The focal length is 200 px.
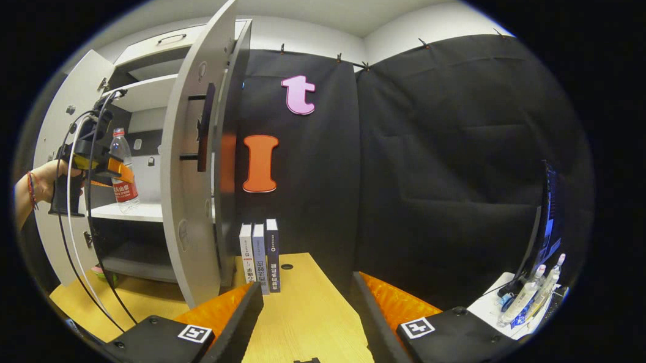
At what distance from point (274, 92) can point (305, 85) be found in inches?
7.36

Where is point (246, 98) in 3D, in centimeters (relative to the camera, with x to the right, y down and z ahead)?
(-37.8, -49.8, 86.3)

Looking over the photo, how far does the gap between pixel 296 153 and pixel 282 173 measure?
0.138 meters

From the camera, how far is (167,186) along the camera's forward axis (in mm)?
176

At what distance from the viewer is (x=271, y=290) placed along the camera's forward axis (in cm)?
57.7

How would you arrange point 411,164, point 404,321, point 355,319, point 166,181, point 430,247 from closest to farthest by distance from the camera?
point 404,321 < point 166,181 < point 355,319 < point 430,247 < point 411,164

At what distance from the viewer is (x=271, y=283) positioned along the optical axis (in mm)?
578

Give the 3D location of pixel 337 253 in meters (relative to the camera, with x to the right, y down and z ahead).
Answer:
(0.096, 0.470, 1.056)

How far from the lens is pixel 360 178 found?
42.87 inches

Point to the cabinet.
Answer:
(110, 266)

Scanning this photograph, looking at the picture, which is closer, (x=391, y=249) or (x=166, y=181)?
(x=166, y=181)

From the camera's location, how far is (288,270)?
0.763m

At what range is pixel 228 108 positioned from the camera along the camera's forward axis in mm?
460

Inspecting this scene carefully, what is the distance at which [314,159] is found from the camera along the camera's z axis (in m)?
0.995

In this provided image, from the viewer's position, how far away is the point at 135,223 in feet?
1.716

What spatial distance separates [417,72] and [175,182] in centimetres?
112.8

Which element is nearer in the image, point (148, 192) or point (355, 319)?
point (355, 319)

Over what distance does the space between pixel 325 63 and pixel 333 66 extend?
0.050 m
